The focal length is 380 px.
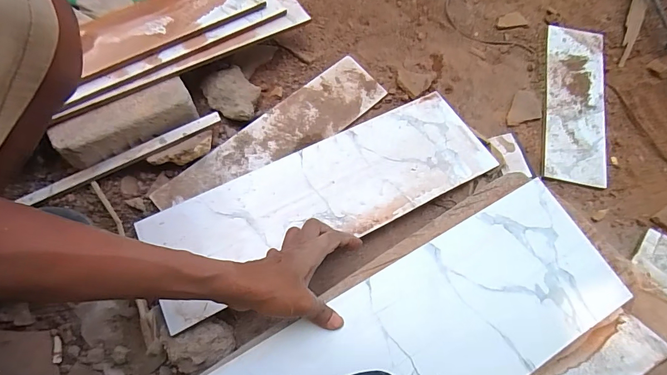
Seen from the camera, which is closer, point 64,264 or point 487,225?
point 64,264

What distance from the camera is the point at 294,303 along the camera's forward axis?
13.90 inches

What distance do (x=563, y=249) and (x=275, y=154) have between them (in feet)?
1.295

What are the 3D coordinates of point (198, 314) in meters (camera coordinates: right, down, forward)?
(-0.163, 0.153, 0.460)

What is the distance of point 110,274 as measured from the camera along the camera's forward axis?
309 millimetres

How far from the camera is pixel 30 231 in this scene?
0.287m

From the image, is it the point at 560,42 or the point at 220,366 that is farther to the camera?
the point at 560,42

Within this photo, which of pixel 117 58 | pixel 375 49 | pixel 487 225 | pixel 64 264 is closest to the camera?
pixel 64 264

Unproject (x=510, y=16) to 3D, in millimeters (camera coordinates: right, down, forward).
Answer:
(315, -304, 677)

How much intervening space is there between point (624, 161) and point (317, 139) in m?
0.491

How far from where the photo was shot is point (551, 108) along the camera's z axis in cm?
62.7

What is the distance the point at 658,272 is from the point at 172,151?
69.8cm

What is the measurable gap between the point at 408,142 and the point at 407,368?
0.315m

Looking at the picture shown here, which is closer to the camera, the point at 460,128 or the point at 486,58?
the point at 460,128

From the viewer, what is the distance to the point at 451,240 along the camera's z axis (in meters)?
0.439

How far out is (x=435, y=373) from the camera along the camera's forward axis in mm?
393

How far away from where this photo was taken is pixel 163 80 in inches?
21.09

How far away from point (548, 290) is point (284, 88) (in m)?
0.470

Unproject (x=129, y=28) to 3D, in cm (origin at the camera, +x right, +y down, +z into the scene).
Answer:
(-28.5, -22.2, 53.3)

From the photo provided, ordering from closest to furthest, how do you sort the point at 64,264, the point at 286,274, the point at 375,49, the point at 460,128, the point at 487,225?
the point at 64,264, the point at 286,274, the point at 487,225, the point at 460,128, the point at 375,49

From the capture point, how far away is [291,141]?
1.918ft

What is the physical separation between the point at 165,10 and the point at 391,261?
0.474 meters

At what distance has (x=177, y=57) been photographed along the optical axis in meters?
0.536
